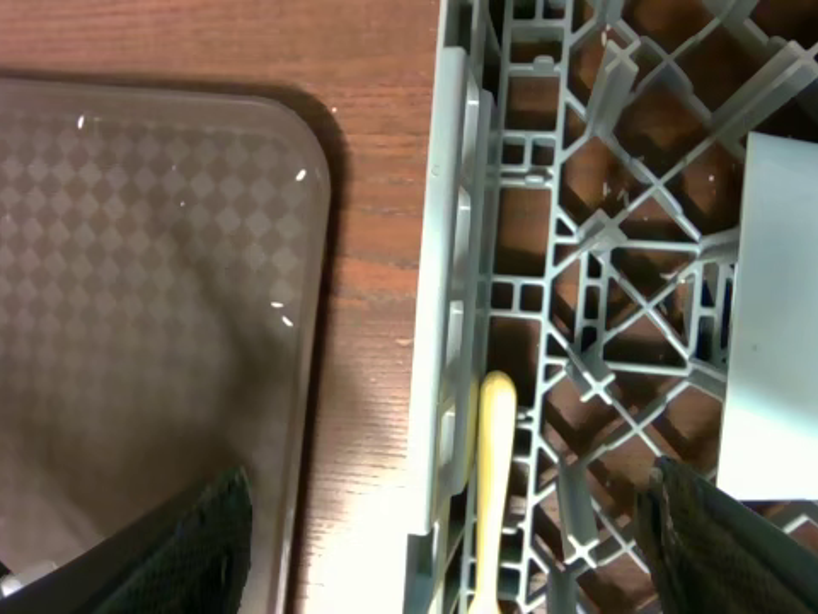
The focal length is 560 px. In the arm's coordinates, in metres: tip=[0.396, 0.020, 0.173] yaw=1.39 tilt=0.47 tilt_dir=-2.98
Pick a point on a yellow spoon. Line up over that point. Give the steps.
Yellow spoon: pixel (498, 410)
Where the gripper would land: (498, 388)
Error right in the image ≈ 0.001 m
Error up in the image ≈ -0.009 m
Image right, in the arm's axes = (cos(yaw), sin(yaw)) = (cos(1.39), sin(1.39)) = (0.180, 0.984)
Image up, in the arm's axes = (-sin(yaw), cos(yaw)) = (-0.984, 0.180)
Move = error right × image right + error up × image up = 0.001 × (0.180, 0.984) + (-0.009) × (-0.984, 0.180) = (0.009, -0.001) m
Target = tip + move = (0.396, 0.020) + (0.009, -0.001) = (0.405, 0.019) m
Length of the move = √(0.009² + (-0.001)²) = 0.009 m
Lined up already (within 0.02 m)? 0.009 < 0.02, so yes
